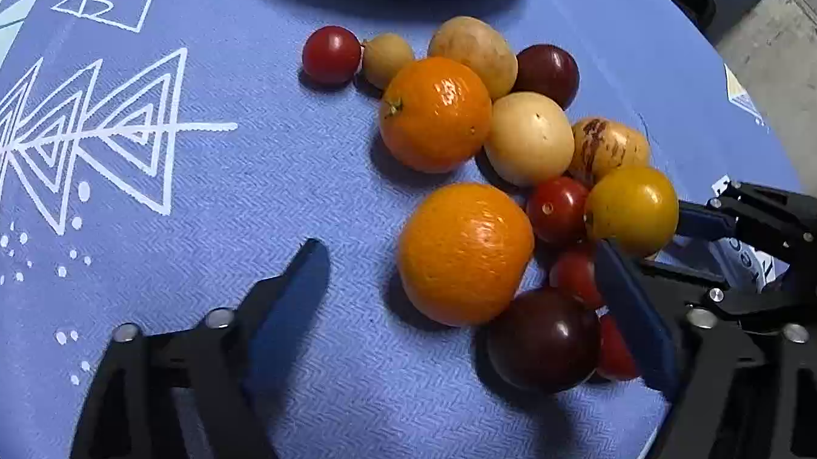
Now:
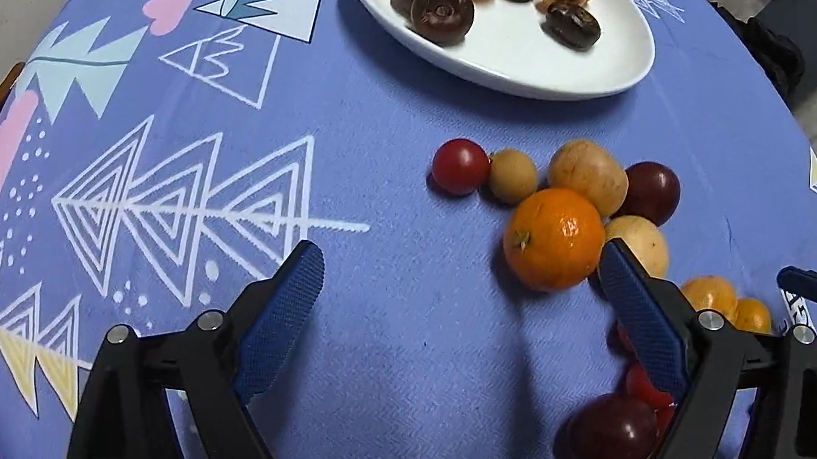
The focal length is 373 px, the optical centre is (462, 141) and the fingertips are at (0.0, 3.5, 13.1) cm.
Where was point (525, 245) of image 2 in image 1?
[396, 111]
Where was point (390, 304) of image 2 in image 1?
[260, 203]
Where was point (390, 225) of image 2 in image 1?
[260, 121]
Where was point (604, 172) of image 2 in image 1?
[484, 41]
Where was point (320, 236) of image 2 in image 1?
[187, 139]
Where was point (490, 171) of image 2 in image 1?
[364, 56]
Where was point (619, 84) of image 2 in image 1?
out of view
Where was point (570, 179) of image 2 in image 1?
[448, 53]
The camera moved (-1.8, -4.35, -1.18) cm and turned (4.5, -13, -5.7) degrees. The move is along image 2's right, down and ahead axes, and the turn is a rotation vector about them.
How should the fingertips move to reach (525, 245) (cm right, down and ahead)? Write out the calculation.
Same point in image 1: (396, 111)
Lens distortion: small
Without the rotation = (396, 111) rotated by (-4.5, 13, 5.7) degrees = (483, 139)
Parallax in y = 139 - 245 = -106 px
Pixels from centre = 139 - 141 = -2 px
Depth = (focal length * move down - pixels from centre * move ahead) / parallax = (373 * (-4.35) - (-2) * (-1.18)) / (-106) = (-1622.55 - 2.36) / (-106) = -1624.91 / (-106) = 15.3 cm
Right of the camera: about 2.7 cm
Down from the camera: about 4.4 cm
Offset = (right, down, depth) - fingertips = (2.7, 4.4, 15.3) - (0.0, 3.5, 13.1) = (2.7, 0.9, 2.2) cm
Is that point where the fingertips would close? no
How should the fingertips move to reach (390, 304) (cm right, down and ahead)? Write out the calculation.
Same point in image 1: (260, 203)
Lens distortion: too large to triangulate
Depth: about 14.8 cm
Right of the camera: about -3.1 cm
Down from the camera: about 7.0 cm
Offset = (right, down, depth) - fingertips = (-3.1, 7.0, 14.8) - (0.0, 3.5, 13.1) = (-3.1, 3.5, 1.7) cm
Is that point where the fingertips would close? no
